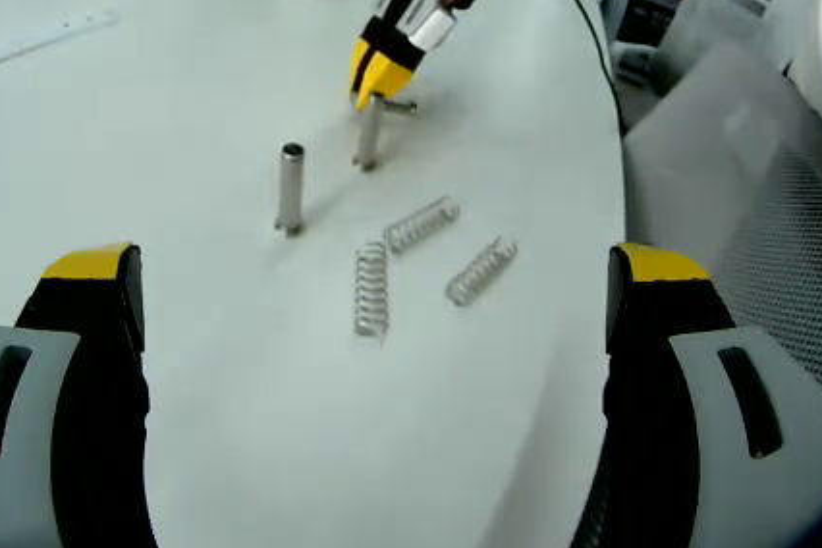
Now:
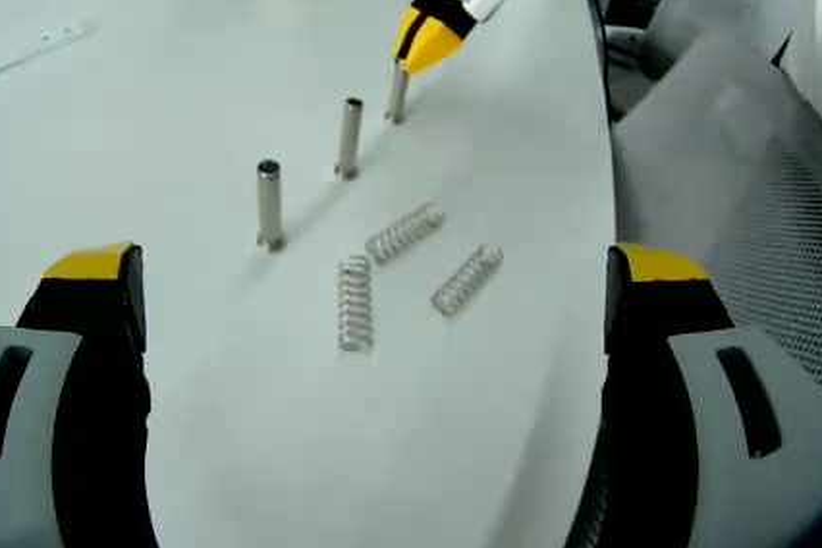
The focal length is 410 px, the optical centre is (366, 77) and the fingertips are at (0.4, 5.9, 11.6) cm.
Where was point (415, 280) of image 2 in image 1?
[430, 270]
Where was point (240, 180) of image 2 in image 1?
[256, 169]
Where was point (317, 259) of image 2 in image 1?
[334, 245]
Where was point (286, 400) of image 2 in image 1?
[298, 384]
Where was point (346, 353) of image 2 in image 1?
[360, 338]
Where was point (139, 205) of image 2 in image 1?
[154, 191]
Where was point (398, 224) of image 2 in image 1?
[415, 215]
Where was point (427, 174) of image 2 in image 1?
[443, 169]
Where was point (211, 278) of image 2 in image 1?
[226, 262]
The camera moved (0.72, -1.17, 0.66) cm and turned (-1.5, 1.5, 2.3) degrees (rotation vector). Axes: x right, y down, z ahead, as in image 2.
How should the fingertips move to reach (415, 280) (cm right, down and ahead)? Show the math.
Match in image 1: (430, 270)
Lens distortion: too large to triangulate
Estimated depth ≈ 20.4 cm
Right of the camera ≈ 2.7 cm
Down from the camera ≈ 11.1 cm
From the fingertips = (right, down, depth) - fingertips = (2.7, 11.1, 20.4) - (0.4, 5.9, 11.6) = (2.3, 5.2, 8.8) cm
Between the fingers? no
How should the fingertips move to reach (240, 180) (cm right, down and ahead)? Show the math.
Match in image 1: (256, 169)
Lens distortion: too large to triangulate
Estimated depth ≈ 25.6 cm
Right of the camera ≈ -8.4 cm
Down from the camera ≈ 6.8 cm
From the fingertips = (right, down, depth) - fingertips = (-8.4, 6.8, 25.6) - (0.4, 5.9, 11.6) = (-8.8, 0.9, 14.0) cm
Between the fingers? no
